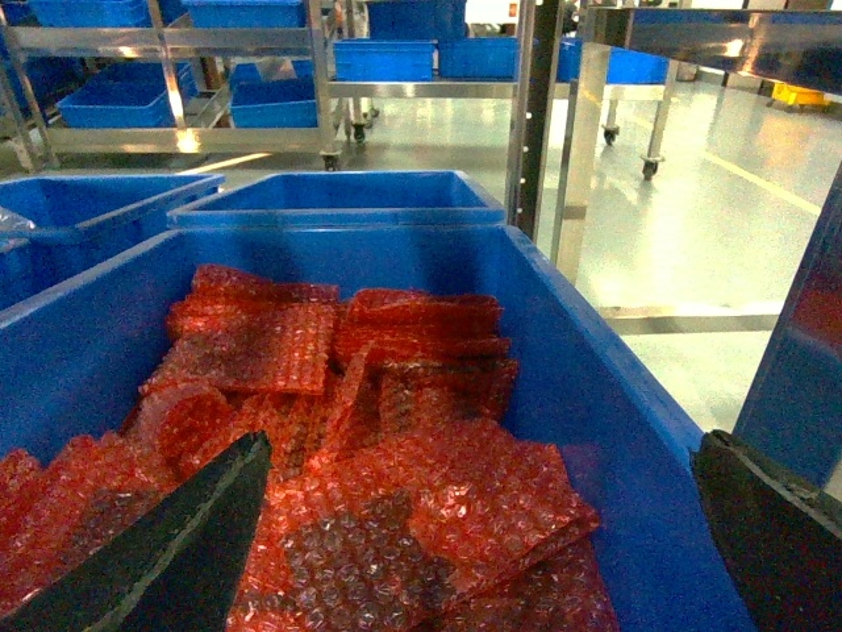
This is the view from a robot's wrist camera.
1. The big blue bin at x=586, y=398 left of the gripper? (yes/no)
No
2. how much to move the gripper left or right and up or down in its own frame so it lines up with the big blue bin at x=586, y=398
The gripper should go 2.8 in right and 4.1 in down.
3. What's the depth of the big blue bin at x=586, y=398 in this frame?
11.0 in or so.
